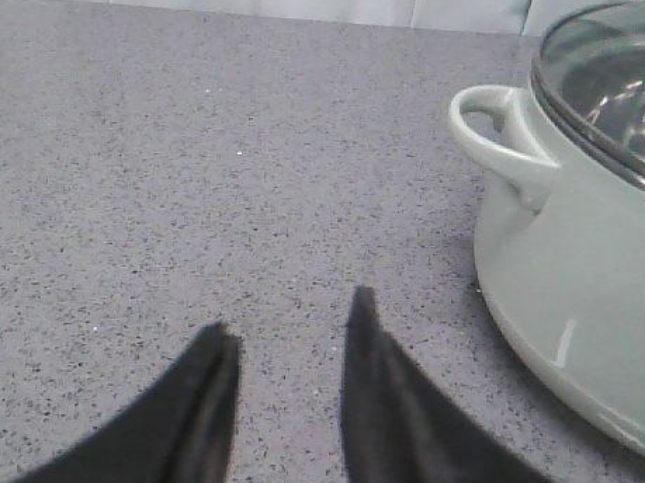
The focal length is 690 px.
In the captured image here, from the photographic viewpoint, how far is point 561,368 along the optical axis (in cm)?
30.5

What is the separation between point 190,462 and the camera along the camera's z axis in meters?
0.085

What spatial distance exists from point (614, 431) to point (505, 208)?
4.21 inches

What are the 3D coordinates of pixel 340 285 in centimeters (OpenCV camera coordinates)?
(1.0, 2.5, 39.8)

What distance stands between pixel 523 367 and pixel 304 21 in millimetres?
482

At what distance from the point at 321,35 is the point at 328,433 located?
0.476 m

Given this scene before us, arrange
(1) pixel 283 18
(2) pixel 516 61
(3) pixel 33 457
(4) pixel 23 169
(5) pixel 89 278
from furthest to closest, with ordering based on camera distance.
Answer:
(1) pixel 283 18 > (2) pixel 516 61 > (4) pixel 23 169 > (5) pixel 89 278 > (3) pixel 33 457

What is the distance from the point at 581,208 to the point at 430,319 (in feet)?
0.417

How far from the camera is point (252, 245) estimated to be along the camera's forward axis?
423 mm

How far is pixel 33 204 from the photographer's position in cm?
44.1

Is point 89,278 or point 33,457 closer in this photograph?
point 33,457

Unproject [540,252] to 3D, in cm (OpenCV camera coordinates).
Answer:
(9.4, 0.4, 30.2)

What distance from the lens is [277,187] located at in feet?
1.555

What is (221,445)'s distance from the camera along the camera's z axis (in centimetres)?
10.5

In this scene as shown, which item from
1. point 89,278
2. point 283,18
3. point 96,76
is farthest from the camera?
point 283,18

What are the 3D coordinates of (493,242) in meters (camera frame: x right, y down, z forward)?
(0.084, 0.000, 0.342)

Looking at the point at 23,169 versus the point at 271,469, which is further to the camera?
the point at 23,169

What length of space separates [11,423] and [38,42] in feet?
1.442

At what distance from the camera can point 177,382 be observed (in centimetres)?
9.6

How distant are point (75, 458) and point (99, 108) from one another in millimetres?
511

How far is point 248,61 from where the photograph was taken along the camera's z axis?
636 millimetres

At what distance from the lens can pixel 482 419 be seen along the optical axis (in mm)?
332

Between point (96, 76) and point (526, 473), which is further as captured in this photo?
point (96, 76)
